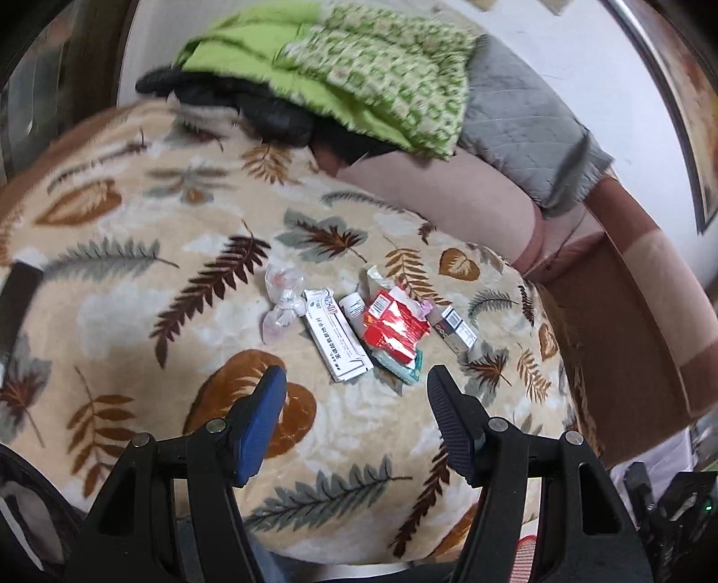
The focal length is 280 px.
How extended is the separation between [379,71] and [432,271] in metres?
0.460

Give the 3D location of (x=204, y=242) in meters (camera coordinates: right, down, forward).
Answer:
(-0.201, -0.074, 0.319)

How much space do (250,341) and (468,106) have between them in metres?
0.731

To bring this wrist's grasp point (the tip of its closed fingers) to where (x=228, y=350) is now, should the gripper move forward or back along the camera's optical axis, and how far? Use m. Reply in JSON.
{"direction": "forward", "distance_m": 0.134}

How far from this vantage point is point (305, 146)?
56.7 cm

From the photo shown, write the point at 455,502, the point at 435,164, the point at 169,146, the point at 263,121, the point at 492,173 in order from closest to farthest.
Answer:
the point at 455,502
the point at 169,146
the point at 263,121
the point at 435,164
the point at 492,173

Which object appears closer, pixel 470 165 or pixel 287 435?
pixel 287 435

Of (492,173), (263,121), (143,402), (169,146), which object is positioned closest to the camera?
(143,402)

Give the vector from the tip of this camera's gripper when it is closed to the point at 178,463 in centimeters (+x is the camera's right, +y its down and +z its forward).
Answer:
(-5.2, 1.3, -7.3)

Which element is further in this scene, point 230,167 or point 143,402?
point 230,167

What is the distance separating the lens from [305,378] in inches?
11.61

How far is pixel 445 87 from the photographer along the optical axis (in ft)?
1.638

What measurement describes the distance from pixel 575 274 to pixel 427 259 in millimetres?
695

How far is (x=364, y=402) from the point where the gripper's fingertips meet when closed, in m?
0.202

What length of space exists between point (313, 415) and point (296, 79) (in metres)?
0.610

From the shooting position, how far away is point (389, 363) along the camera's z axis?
1.105 feet

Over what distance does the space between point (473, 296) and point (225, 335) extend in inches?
19.59

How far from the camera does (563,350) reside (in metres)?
0.657

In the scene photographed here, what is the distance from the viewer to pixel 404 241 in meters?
0.553

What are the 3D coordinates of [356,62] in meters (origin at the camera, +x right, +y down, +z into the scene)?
(-0.002, -0.512, 0.433)

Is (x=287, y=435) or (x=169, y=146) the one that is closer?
(x=287, y=435)

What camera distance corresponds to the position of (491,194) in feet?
2.236

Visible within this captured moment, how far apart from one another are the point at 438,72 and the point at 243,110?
0.488 meters

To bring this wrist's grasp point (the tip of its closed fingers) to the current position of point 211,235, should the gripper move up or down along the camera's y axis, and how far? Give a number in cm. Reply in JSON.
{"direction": "up", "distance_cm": 12.1}

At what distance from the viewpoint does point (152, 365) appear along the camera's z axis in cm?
21.1

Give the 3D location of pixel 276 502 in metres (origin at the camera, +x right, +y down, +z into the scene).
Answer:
(-0.076, 0.193, 0.202)

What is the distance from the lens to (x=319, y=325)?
330mm
